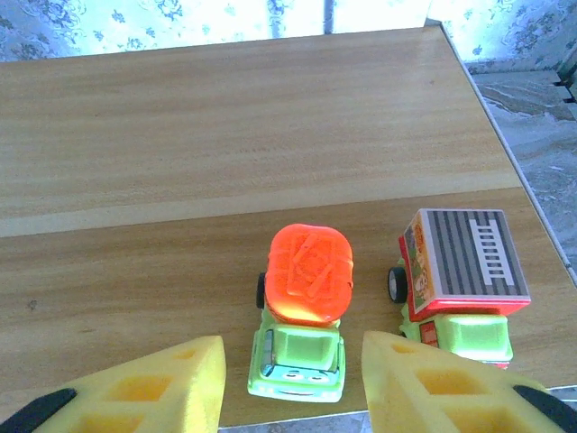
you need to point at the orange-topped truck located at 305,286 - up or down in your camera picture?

Up, toward the orange-topped truck located at 305,286.

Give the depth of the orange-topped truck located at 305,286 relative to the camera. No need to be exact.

I'd estimate 0.10 m.

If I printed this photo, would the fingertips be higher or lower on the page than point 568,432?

In the photo, the fingertips appear higher than point 568,432.

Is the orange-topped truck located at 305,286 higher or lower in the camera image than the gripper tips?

In the camera image, the orange-topped truck located at 305,286 appears higher than the gripper tips.

